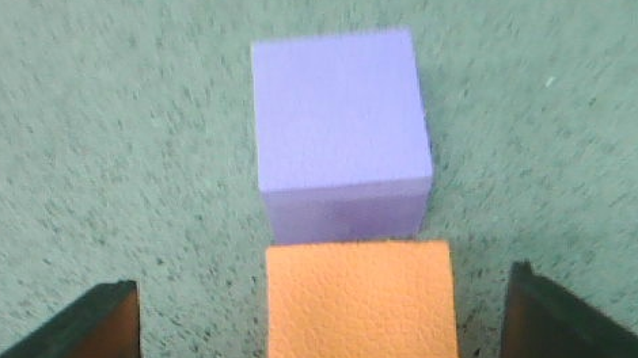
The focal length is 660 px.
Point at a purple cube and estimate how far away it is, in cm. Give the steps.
Location: (342, 137)
Opposite edges: (258, 146), (425, 130)
Apparent size = √((425 - 258)² + (146 - 130)²) = 168 px
True size ≈ 5.9 cm
Depth = focal length · true size / apparent size = 660 · 5.9 / 168 = 23.2 cm
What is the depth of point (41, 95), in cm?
31.9
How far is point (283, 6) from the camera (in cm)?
33.4
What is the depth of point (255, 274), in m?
0.28
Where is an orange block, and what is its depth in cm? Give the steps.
Location: (363, 339)
Opposite edges: (269, 348), (456, 342)
Apparent size = √((456 - 269)² + (348 - 342)²) = 187 px
True size ≈ 5.7 cm
Depth = focal length · true size / apparent size = 660 · 5.7 / 187 = 20.1 cm
